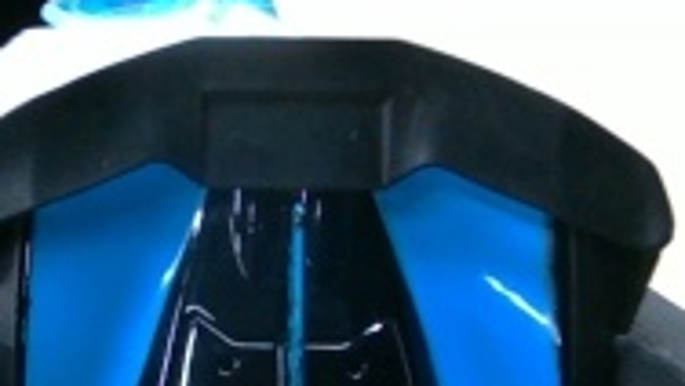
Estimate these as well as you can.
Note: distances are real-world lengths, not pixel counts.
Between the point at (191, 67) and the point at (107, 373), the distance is 1 inch.
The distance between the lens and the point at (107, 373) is 3 inches.
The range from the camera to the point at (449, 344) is 3 inches.
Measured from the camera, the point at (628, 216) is 3 inches away.
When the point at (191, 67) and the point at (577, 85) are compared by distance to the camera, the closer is the point at (191, 67).
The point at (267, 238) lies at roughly 3 inches from the camera.
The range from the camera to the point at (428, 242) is 3 inches.
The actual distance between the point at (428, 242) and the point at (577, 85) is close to 13 inches.
